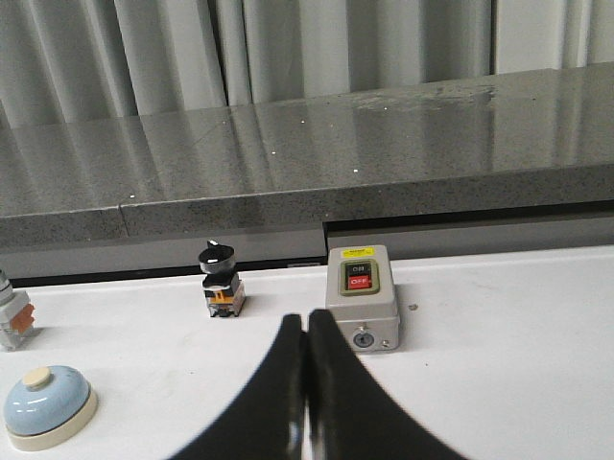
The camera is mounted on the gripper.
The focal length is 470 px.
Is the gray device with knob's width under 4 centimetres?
No
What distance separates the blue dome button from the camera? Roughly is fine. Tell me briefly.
34 centimetres or so.
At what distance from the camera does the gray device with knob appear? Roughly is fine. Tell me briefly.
38 centimetres.
